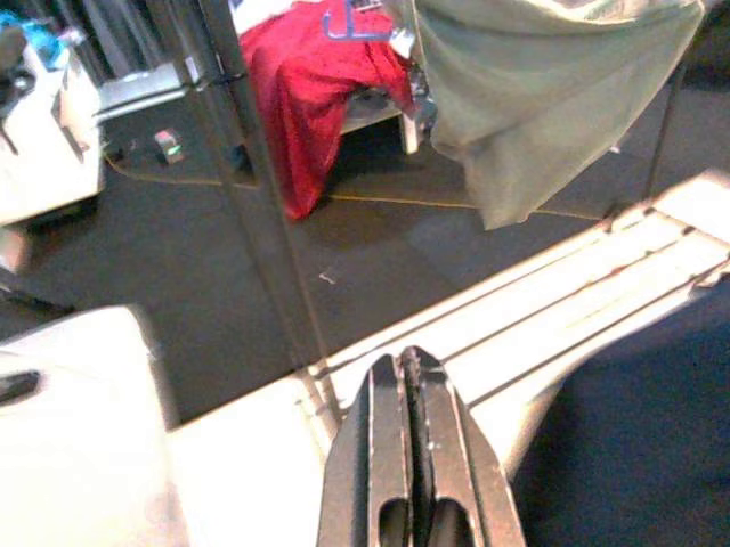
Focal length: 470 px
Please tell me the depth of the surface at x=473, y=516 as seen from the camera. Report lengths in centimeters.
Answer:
6.6
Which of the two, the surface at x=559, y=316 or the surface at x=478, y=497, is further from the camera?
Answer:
surface at x=559, y=316
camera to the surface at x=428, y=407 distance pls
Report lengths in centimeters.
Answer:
8.2
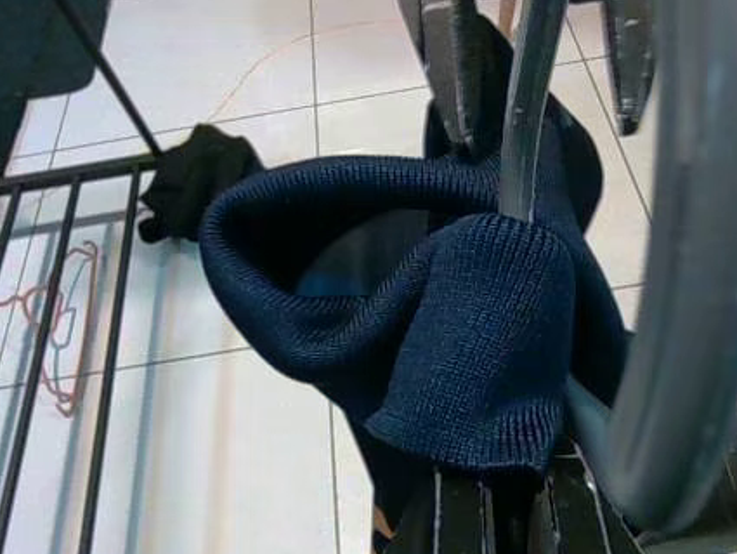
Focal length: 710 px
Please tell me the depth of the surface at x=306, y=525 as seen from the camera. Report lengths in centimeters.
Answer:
95.7
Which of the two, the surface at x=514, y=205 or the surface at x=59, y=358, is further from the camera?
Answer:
surface at x=59, y=358
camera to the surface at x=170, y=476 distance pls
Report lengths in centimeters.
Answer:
103.5
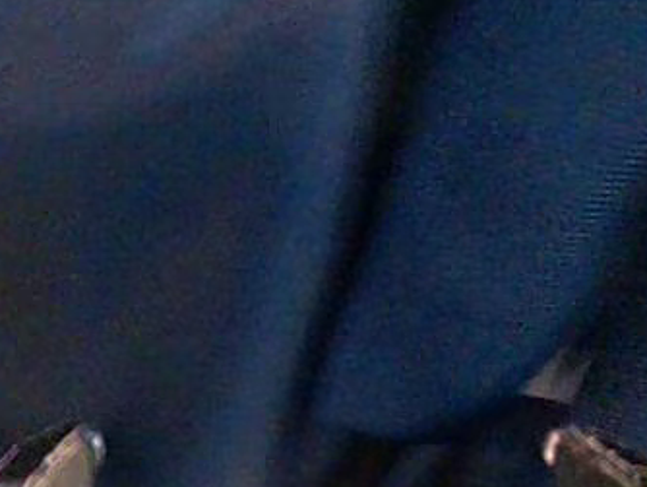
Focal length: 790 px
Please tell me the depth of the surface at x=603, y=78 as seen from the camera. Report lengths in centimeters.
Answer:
9.1
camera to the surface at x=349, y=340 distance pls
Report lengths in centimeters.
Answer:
10.5
